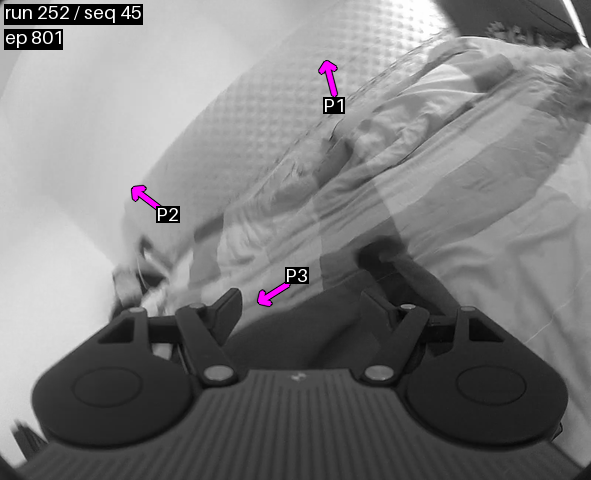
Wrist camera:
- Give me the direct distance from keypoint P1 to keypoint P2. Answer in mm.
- 1243 millimetres
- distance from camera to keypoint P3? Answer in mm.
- 635 millimetres
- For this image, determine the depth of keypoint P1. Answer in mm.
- 1053 millimetres
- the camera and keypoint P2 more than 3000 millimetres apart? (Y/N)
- N
